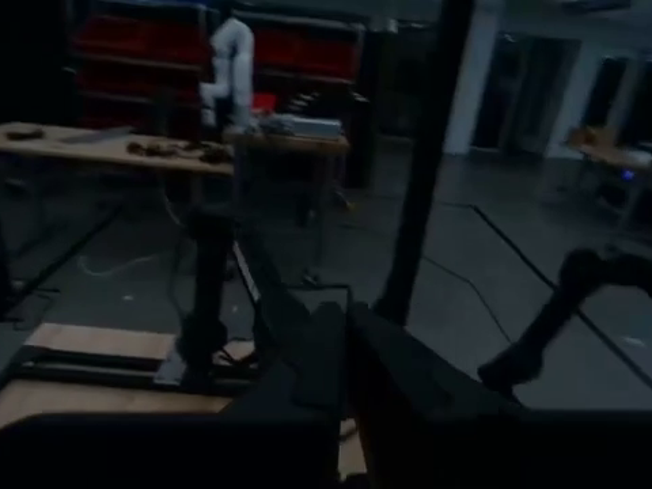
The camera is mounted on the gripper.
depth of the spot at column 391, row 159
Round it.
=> Around 550 cm.
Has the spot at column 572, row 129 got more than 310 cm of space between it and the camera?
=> Yes.
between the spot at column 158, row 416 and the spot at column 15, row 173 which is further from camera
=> The spot at column 15, row 173.
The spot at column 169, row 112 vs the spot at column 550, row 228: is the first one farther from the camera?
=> No.
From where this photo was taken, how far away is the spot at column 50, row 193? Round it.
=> Around 385 cm.
